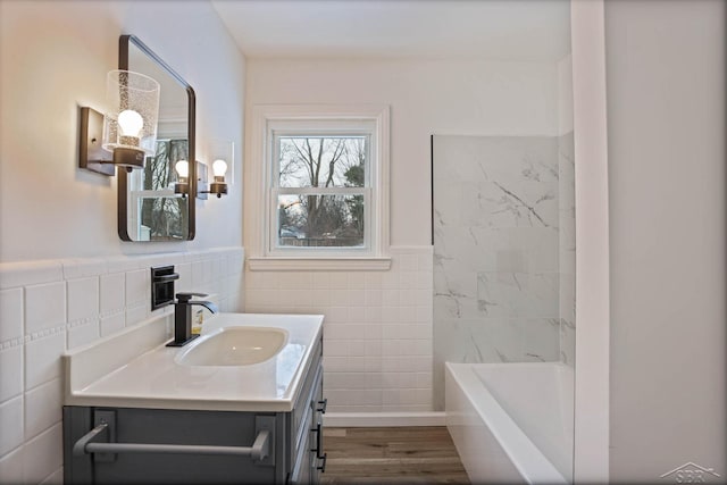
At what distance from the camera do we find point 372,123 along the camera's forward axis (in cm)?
243

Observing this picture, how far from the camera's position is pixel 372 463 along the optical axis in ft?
6.50

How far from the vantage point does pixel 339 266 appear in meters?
2.37

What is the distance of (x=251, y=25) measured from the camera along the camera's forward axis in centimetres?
204

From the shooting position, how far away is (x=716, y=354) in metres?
0.74

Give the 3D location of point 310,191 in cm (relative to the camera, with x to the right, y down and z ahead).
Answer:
(-35, -34, 247)

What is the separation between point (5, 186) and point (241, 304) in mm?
1632

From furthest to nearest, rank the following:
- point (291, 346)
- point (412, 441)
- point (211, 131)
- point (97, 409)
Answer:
point (412, 441) > point (211, 131) > point (291, 346) > point (97, 409)

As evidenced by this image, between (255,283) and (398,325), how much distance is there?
96cm

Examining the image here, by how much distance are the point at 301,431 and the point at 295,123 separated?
6.34 ft

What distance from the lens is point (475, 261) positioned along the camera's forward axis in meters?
2.38

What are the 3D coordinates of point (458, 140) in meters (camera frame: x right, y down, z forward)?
(0.61, -0.66, 2.38)

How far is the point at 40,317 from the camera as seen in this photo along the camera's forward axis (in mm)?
824

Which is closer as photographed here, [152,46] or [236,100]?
[152,46]

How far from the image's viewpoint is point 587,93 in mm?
802

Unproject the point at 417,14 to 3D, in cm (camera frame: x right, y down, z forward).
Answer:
(29, -121, 195)

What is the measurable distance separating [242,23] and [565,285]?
2.46m

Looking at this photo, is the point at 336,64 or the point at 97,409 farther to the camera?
the point at 336,64

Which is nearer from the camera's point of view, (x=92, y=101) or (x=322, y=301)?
(x=92, y=101)

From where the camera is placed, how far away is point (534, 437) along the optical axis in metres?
2.09

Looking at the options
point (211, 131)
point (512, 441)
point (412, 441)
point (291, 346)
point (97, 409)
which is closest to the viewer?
point (97, 409)

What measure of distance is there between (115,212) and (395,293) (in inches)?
64.8

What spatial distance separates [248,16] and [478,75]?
1438 mm
